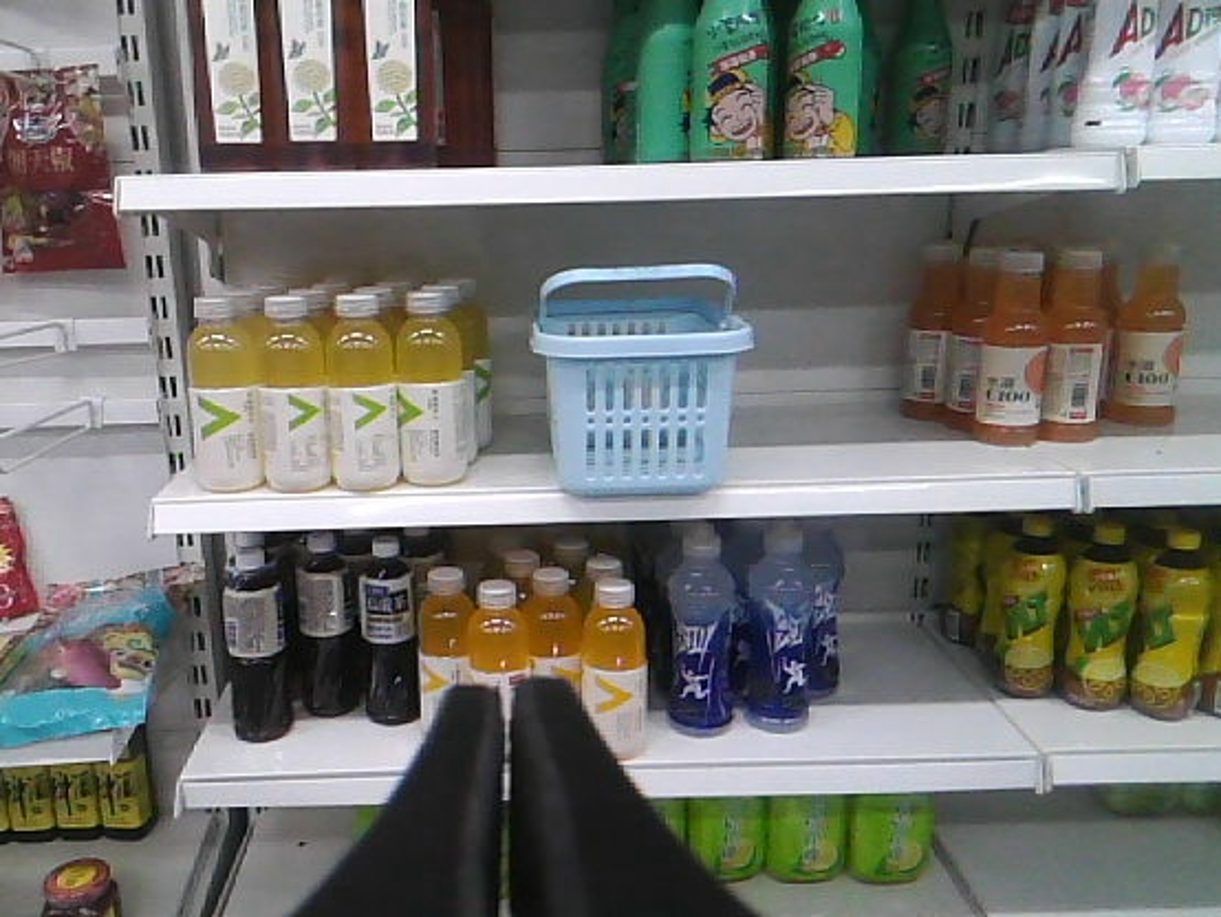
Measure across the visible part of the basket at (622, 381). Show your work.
Physical size ≈ 16.6 cm
Endpoints: (548, 383), (735, 378)
Size in the image = sqrt((735 - 548)^2 + (383 - 378)^2) = 187 px
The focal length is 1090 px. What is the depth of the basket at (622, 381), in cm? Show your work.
Depth = focal length * physical size / size in the image = 1090 * 16.6 / 187 = 96.8 cm
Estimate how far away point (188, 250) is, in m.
1.32
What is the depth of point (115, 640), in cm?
119.4
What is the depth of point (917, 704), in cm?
121.8
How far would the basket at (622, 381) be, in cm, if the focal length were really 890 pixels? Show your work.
Depth = focal length * physical size / size in the image = 890 * 16.6 / 187 = 79.0 cm
